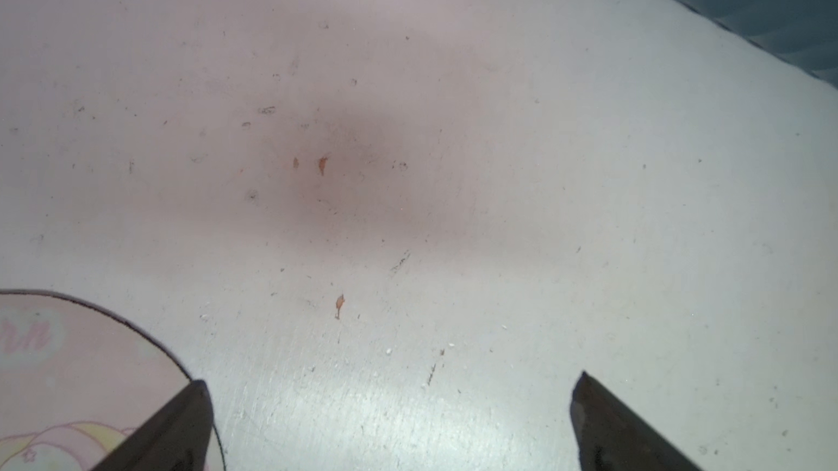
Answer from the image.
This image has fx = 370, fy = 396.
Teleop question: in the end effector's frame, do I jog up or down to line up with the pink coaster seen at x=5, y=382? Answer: down
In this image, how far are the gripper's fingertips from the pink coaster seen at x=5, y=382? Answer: 6.8 in
